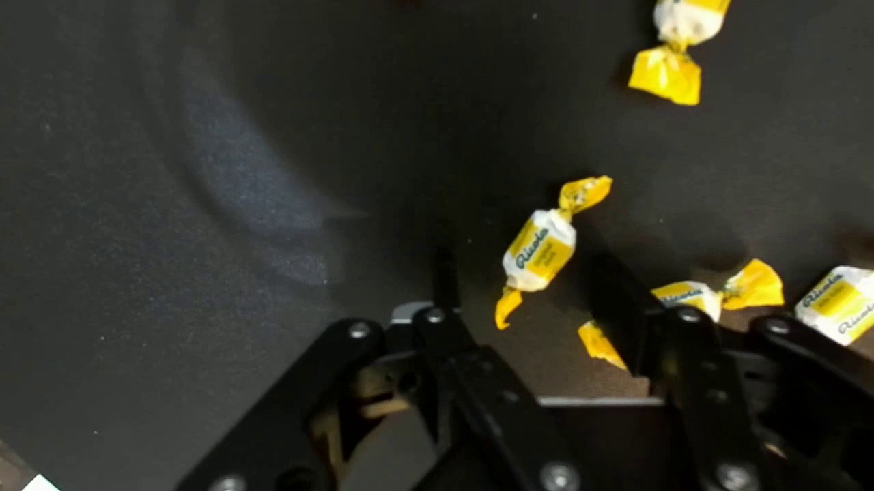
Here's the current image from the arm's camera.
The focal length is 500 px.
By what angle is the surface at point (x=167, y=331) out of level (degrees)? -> 0
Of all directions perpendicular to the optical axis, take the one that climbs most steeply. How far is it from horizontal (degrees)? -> 19
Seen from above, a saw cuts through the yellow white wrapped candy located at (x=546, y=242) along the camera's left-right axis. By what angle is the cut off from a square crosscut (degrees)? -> 31
